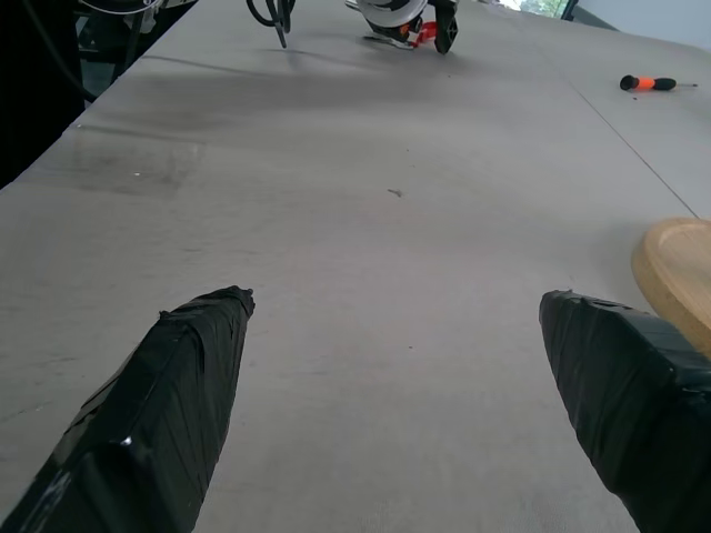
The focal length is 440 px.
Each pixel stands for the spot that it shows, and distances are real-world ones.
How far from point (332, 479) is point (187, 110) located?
24.7cm

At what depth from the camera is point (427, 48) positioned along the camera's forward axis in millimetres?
467

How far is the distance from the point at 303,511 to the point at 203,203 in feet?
0.494

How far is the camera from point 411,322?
18.4 centimetres

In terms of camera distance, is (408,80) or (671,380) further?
(408,80)

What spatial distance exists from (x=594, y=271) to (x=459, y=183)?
92mm

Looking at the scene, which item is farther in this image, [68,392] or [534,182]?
[534,182]

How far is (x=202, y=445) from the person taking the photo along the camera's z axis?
0.238 feet

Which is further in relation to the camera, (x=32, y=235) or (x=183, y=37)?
(x=183, y=37)

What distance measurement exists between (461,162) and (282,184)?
0.124 meters

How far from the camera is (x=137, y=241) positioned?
0.193 metres

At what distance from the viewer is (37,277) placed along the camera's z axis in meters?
0.168

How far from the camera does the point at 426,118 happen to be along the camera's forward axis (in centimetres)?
33.2

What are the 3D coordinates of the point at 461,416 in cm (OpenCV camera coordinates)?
(4.0, 5.3, 15.4)

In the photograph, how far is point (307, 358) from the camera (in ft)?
0.533

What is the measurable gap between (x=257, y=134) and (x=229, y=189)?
0.199 ft

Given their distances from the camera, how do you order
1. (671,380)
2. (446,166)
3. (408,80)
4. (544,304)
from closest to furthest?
(671,380)
(544,304)
(446,166)
(408,80)

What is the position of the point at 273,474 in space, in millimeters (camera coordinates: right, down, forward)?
(-22, 61, 128)

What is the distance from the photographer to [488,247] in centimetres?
23.0

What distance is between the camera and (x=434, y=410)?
0.509 ft

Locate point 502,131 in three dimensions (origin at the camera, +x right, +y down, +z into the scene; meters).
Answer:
(0.119, -0.105, 0.338)

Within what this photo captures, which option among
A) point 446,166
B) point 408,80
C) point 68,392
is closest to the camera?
point 68,392

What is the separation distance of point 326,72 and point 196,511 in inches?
14.26
